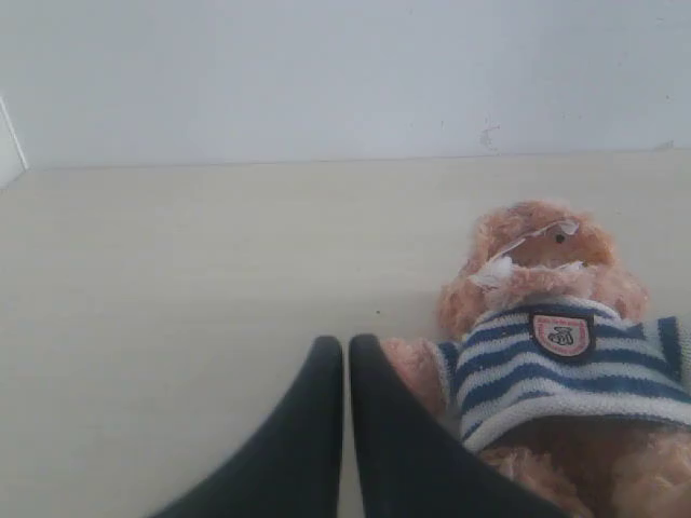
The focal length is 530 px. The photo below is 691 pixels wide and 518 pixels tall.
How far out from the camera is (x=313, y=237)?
533 mm

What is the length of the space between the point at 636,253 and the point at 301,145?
39.3cm

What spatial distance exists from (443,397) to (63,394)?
26.1cm

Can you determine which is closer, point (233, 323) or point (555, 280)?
point (555, 280)

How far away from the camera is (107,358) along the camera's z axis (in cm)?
39.9

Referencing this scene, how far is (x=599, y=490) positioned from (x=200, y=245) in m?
0.403

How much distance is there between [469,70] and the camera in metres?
0.613

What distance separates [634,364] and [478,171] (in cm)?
41.1

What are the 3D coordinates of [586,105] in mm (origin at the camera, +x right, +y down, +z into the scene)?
(286, -153, 631)

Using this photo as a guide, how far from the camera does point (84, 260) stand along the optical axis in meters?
0.517

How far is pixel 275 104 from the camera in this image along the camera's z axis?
64.5 centimetres

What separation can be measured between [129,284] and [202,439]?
197mm

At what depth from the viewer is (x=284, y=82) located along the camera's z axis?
24.74 inches

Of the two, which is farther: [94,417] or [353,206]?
[353,206]

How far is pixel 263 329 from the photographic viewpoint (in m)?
0.419

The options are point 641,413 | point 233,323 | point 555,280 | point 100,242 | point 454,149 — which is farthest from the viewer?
point 454,149

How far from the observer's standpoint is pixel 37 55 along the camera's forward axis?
62.0cm

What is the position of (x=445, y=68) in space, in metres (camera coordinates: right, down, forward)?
(0.117, -0.191, 0.613)

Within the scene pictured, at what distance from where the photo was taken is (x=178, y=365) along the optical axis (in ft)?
1.282

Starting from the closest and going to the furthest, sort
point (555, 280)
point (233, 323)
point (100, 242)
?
point (555, 280), point (233, 323), point (100, 242)

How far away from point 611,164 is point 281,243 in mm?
409

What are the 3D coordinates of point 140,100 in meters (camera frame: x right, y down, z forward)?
(-0.245, -0.162, 0.648)
